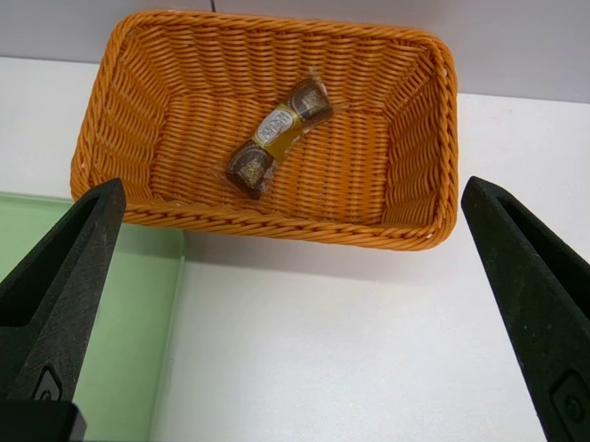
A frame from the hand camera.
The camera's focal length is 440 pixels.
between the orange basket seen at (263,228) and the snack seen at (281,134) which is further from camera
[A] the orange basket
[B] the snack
[B]
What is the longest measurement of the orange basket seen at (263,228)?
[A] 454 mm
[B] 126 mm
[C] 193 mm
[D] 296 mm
[D]
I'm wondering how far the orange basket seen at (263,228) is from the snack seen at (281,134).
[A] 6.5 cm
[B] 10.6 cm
[B]
